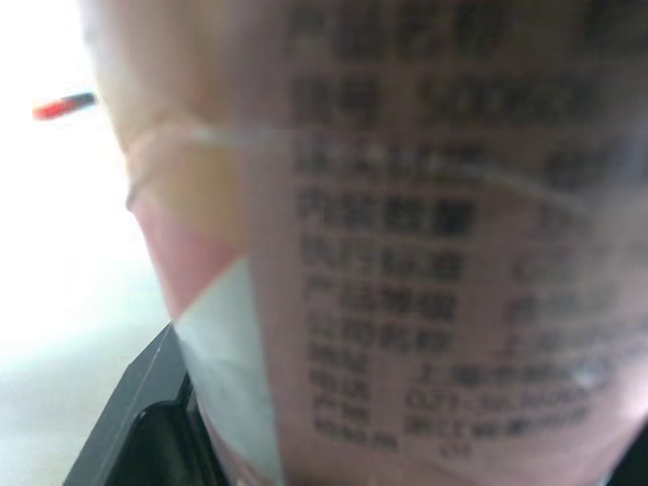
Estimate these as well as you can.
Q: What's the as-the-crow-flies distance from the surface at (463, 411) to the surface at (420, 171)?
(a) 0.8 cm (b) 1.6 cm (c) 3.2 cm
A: (c)
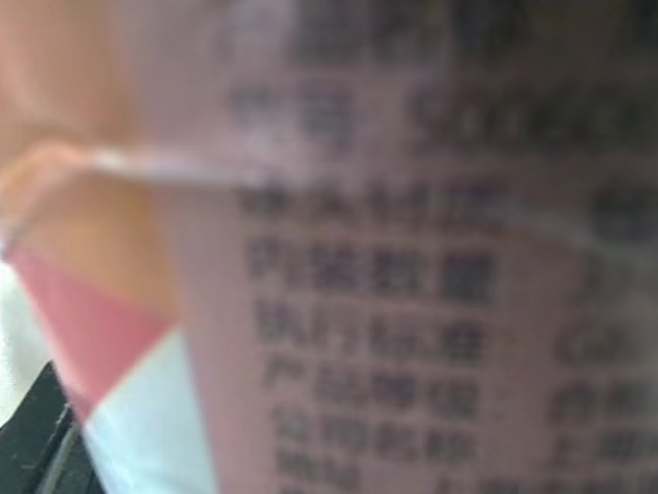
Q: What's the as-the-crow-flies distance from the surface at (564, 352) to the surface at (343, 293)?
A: 1.7 cm
